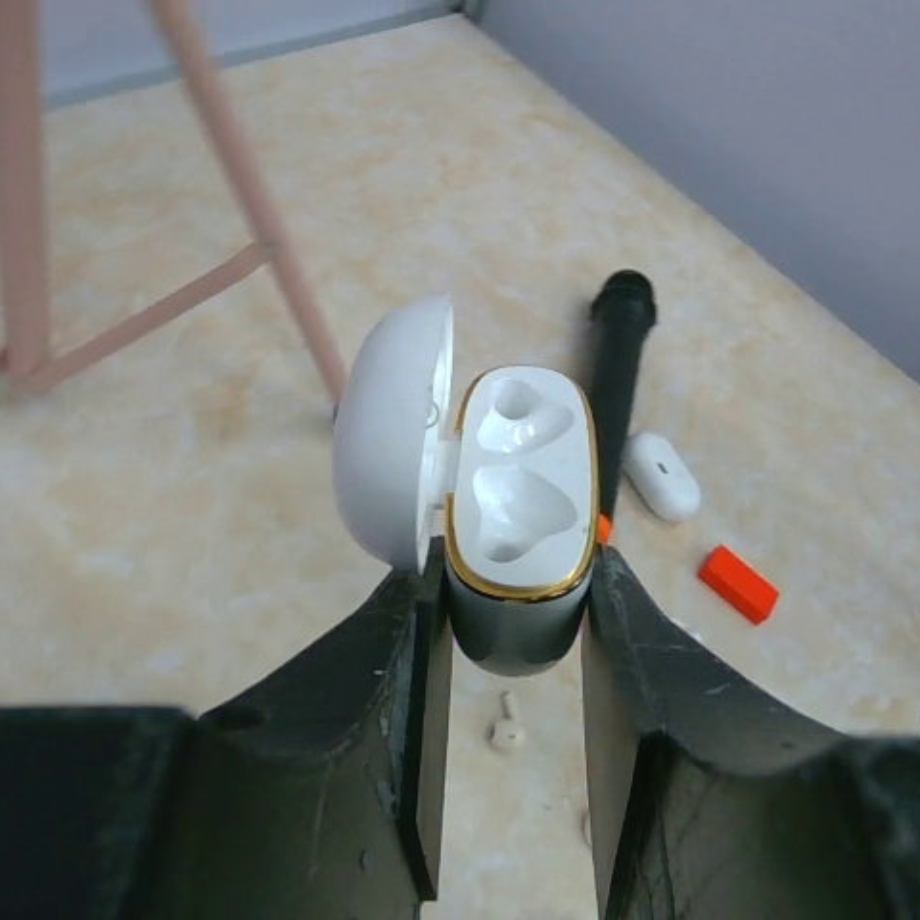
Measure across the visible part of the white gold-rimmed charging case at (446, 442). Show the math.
True size: about 4.9 cm
Opposite edges: (358, 351), (586, 587)
Size in pixels = sqrt((586 - 358)^2 + (587 - 351)^2) = 328 px
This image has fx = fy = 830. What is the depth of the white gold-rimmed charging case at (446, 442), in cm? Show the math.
Distance from the camera = focal length * true size / size in pixels = 830 * 4.9 / 328 = 12.4 cm
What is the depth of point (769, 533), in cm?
58.9
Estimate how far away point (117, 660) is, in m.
0.371
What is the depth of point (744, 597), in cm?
52.8
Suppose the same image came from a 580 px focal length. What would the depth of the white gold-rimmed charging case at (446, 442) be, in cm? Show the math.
Distance from the camera = focal length * true size / size in pixels = 580 * 4.9 / 328 = 8.7 cm
